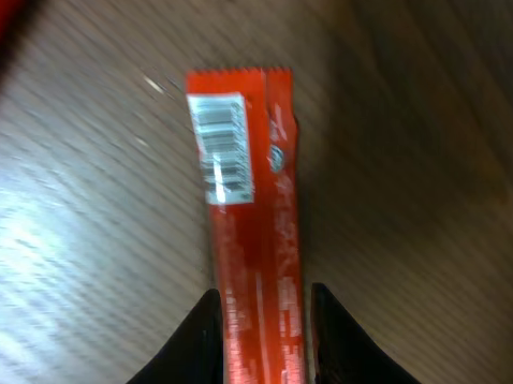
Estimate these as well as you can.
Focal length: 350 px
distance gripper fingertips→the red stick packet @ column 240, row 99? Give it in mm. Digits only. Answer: 60
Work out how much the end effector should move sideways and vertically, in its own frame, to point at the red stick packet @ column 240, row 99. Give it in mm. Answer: left by 5, then up by 53
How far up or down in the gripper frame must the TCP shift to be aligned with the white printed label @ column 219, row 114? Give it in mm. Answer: up by 50
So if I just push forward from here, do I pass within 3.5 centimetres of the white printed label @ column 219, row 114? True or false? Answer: False.
